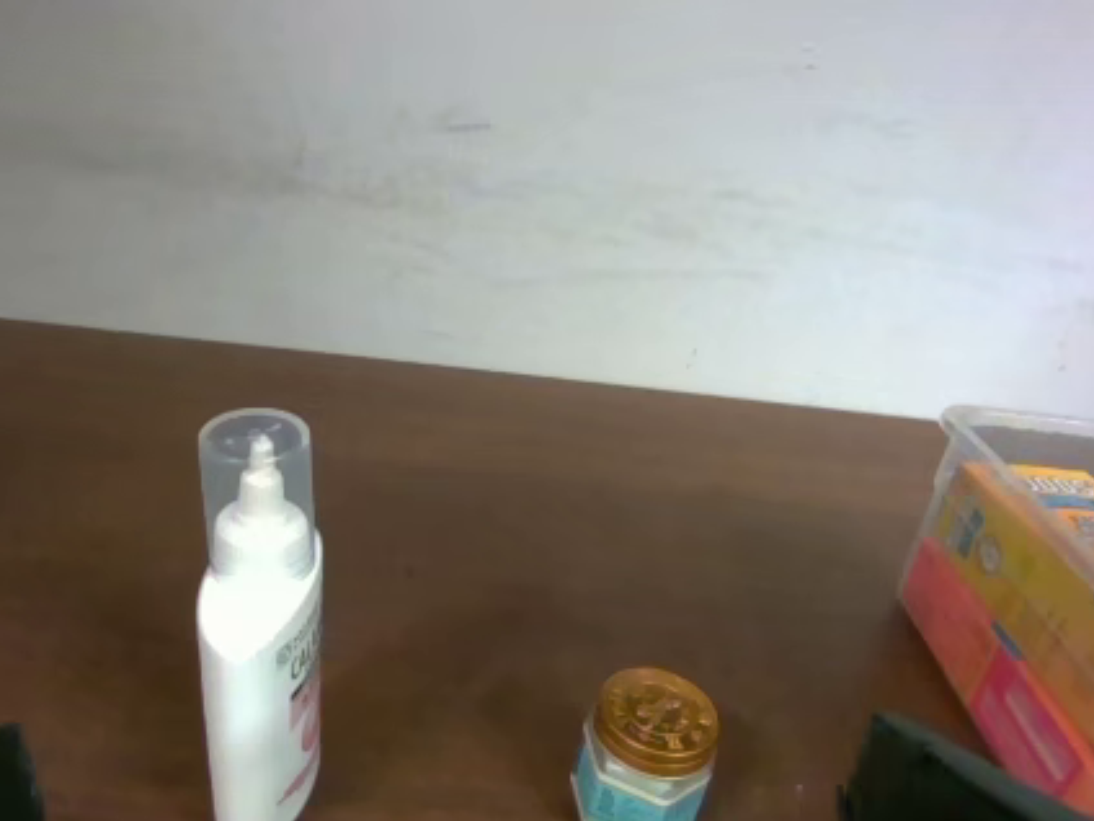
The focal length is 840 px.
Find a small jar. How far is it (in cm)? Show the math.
Position in the image: (641, 775)
Edge pixels: (585, 738), (709, 783)
Apparent size = √((709 - 585)² + (783 - 738)²) = 132 px
Physical size ≈ 4.1 cm
Depth = focal length · physical size / apparent size = 840 · 4.1 / 132 = 26.1 cm
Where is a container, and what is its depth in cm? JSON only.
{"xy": [1087, 582], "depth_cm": 30.1}
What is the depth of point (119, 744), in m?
0.304
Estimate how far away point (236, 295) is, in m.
0.631
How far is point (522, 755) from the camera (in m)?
0.317
